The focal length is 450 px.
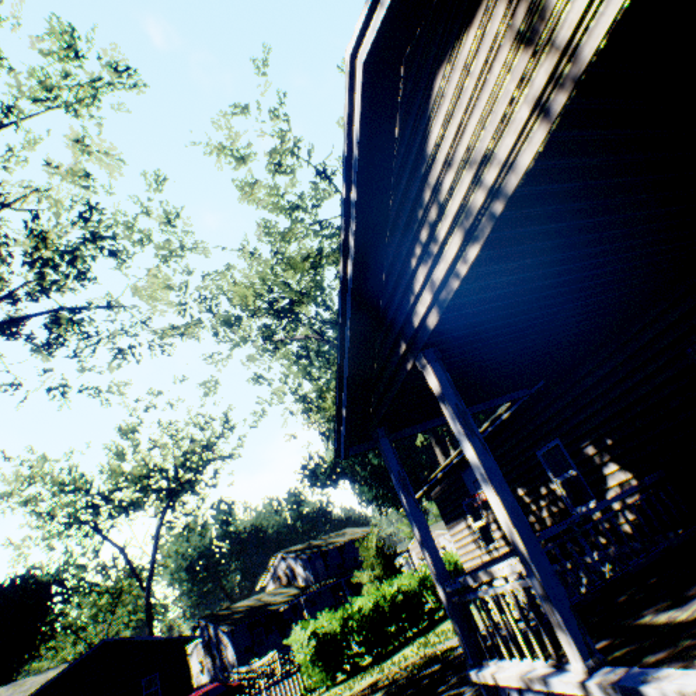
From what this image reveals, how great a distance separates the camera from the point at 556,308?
19.6ft

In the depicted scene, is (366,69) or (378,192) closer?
(366,69)

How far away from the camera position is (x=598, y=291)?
6.03m

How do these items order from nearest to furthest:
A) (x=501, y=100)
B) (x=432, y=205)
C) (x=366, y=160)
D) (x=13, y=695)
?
(x=501, y=100), (x=432, y=205), (x=366, y=160), (x=13, y=695)

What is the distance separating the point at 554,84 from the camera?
2879mm

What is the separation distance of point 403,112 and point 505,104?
1.62 m

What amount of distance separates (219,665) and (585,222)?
53642mm

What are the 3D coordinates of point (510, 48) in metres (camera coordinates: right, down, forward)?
(1.22, -2.26, 3.15)

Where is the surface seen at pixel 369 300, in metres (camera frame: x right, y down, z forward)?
(0.32, -0.67, 6.18)

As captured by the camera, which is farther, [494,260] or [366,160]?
[366,160]

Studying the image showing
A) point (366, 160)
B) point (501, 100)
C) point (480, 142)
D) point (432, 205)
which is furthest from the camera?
point (366, 160)

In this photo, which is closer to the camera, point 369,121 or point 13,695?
point 369,121

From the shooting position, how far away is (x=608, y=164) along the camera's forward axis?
11.7 ft

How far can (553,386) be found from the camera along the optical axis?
10.1 metres

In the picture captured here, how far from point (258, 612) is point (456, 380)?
47.4 meters

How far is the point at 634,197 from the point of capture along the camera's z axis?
4192 mm

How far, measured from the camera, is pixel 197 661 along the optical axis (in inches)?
1939

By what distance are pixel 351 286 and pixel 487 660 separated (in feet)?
16.6

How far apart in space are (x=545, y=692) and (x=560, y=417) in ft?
21.4

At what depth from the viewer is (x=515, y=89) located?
3199 millimetres

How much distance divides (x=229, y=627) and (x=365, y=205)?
47863 mm

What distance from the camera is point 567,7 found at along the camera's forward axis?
2.66 metres

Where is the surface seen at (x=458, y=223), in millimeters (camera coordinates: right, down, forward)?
(1082, -1221, 4236)
